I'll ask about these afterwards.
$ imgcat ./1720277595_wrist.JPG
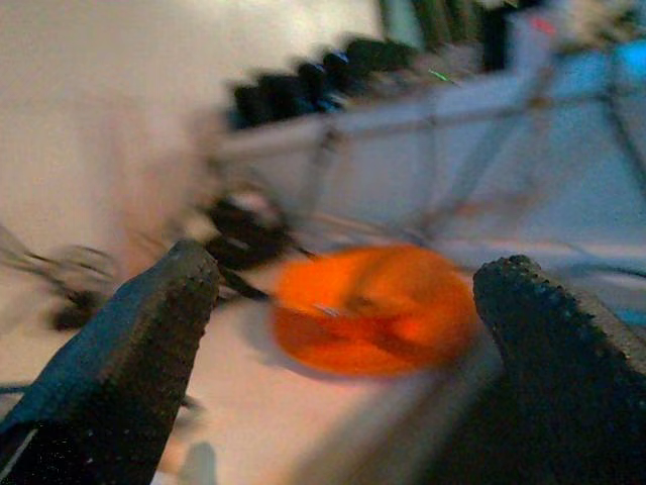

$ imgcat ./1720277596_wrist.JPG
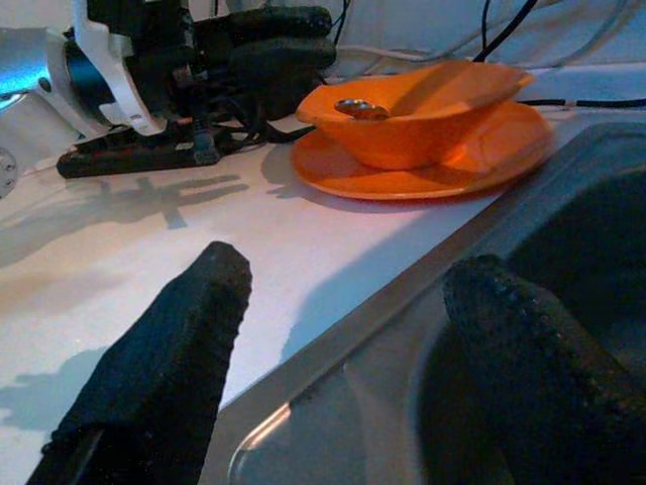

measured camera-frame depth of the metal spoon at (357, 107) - 9.1 in.
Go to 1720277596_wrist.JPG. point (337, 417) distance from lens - 5.7 in.
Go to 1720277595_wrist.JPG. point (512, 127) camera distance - 17.0 in.
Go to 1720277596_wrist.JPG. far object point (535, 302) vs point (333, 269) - Point (333, 269).
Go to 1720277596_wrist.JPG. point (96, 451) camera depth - 2.1 in.
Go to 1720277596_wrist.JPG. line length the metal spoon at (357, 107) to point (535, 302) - 7.1 in.
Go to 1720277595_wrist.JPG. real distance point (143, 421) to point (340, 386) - 11.2 in.
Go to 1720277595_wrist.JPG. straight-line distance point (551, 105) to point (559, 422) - 16.4 in.
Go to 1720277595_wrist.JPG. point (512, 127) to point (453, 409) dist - 11.8 in.
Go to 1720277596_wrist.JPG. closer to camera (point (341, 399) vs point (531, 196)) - Point (341, 399).
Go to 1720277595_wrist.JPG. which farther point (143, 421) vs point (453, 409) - Point (453, 409).
